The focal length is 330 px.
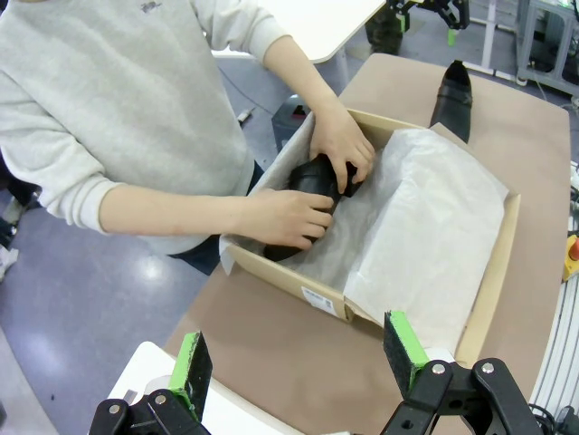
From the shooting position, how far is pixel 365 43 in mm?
2350

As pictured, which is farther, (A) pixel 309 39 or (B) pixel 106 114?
(A) pixel 309 39

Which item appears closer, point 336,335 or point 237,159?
point 336,335

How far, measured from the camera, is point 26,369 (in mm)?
1610

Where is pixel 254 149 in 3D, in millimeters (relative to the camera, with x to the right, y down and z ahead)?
(-223, -468, 2054)

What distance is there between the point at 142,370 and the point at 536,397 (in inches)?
27.19

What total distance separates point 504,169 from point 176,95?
0.648 metres

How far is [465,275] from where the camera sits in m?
0.460

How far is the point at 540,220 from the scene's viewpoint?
1.641ft

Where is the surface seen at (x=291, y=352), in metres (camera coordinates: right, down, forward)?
(0.003, 0.205, 0.496)

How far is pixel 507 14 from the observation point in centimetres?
228.5

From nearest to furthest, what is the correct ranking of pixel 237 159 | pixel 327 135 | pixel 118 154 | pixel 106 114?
pixel 106 114 < pixel 118 154 < pixel 327 135 < pixel 237 159

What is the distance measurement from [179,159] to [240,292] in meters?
0.261

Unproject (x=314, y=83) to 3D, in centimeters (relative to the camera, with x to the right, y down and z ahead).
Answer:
(4.3, -24.2, 53.9)

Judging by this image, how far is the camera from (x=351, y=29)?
0.954 m

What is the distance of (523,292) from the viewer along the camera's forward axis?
44.8cm

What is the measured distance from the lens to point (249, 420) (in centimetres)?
44.6

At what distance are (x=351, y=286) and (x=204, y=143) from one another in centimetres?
37.9

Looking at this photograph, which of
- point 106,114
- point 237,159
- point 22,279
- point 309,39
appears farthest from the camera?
point 22,279

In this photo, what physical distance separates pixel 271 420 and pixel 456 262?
0.372 meters

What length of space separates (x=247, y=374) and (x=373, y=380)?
0.199 metres

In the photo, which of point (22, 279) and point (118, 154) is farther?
point (22, 279)

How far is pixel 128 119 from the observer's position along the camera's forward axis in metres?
0.453
